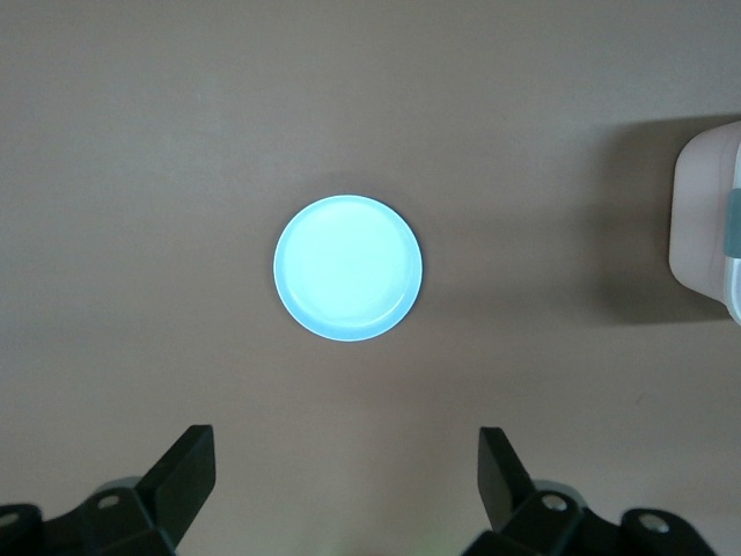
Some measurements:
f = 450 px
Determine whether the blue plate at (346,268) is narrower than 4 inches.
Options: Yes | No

No

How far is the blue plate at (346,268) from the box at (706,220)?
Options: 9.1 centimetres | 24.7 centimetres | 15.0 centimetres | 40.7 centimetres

40.7 centimetres

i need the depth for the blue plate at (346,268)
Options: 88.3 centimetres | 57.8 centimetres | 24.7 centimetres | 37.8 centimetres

57.8 centimetres

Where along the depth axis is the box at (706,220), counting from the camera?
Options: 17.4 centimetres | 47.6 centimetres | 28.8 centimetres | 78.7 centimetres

47.6 centimetres

